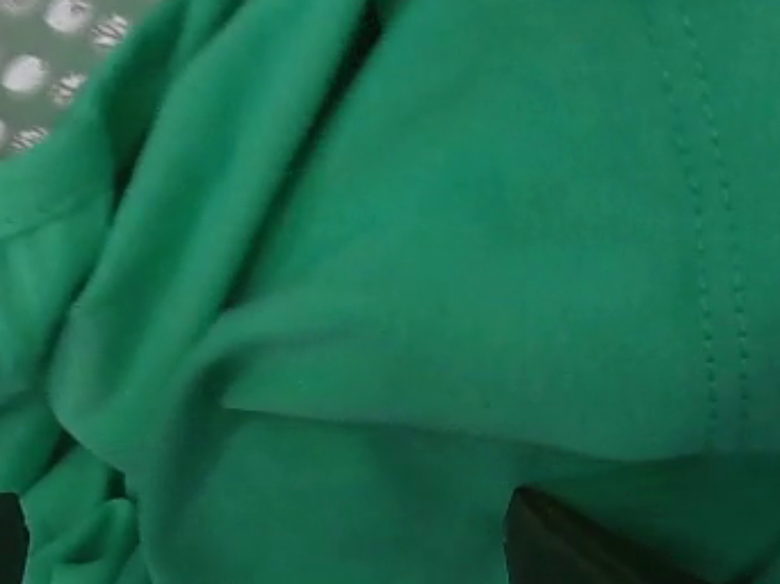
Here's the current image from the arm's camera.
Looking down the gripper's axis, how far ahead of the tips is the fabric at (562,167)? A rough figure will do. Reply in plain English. The approach-axis offset between the TCP and the fabric at (562,167) is 1 centimetre.
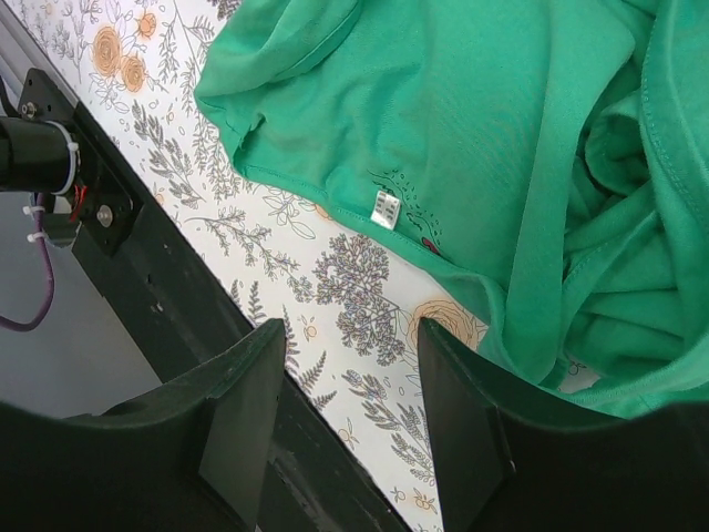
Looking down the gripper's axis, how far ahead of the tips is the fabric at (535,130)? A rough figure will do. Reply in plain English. The approach-axis offset between the TCP and the fabric at (535,130) is 6 centimetres.
